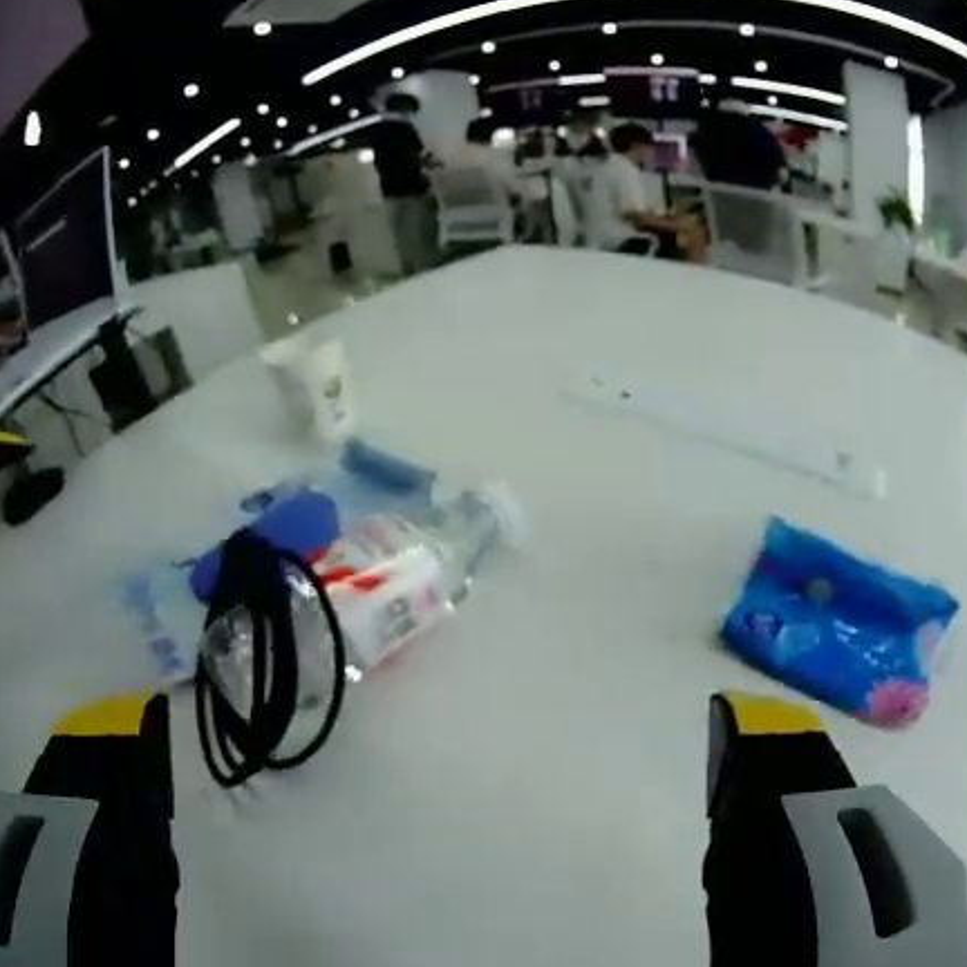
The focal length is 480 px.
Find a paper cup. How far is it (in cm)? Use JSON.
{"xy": [307, 370], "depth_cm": 35.5}
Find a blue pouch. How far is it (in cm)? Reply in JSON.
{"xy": [806, 625], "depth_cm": 16.8}
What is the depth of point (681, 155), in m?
2.00
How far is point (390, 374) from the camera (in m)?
0.48
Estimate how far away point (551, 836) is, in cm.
14.3
